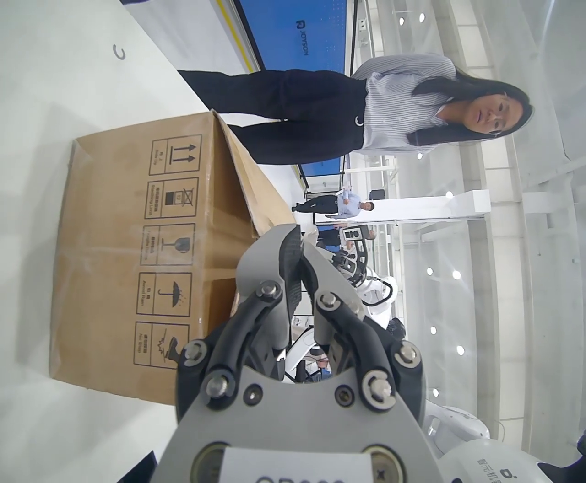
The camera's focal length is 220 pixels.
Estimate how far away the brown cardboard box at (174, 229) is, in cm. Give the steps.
Real size ≈ 22.9 cm
Opposite edges: (143, 400), (196, 114)
Apparent size = √((196 - 143)² + (400 - 114)²) = 291 px
Distance = focal length × real size / apparent size = 220 × 22.9 / 291 = 17.3 cm
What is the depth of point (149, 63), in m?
0.303
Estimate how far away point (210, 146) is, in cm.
17.8
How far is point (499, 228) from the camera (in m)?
4.035
